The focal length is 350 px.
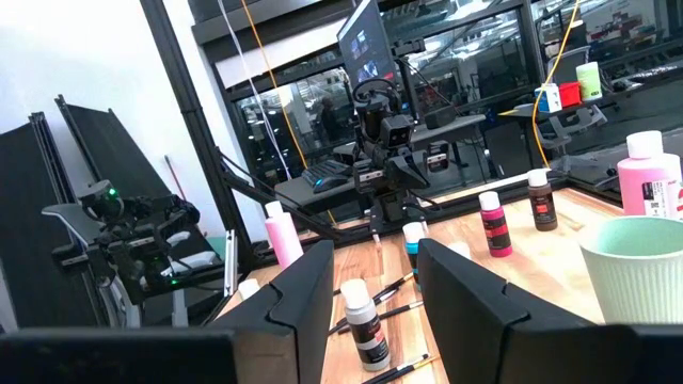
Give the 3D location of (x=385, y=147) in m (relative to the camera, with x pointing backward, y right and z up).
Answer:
(-0.628, 0.067, 0.079)

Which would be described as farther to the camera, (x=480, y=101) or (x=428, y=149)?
(x=480, y=101)

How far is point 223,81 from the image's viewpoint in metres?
1.88

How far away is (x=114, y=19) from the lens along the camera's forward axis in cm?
146.2

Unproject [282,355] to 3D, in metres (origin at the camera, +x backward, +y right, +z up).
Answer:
(-0.051, -0.010, -0.024)

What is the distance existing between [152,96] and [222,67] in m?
0.44

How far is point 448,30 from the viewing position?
334.5cm

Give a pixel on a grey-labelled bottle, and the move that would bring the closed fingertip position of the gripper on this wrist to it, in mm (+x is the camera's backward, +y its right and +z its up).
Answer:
(362, 320), offset (-257, 4, -118)

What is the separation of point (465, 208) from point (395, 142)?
255 mm

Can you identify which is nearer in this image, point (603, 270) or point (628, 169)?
point (603, 270)

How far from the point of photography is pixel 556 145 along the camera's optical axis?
2.89 meters

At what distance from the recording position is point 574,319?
0.198ft

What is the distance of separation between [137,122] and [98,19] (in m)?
0.43

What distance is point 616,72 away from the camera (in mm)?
3247

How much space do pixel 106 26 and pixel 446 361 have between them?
6.171 feet

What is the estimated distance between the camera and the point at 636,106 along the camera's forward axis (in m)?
3.36

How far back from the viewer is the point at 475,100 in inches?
136.58
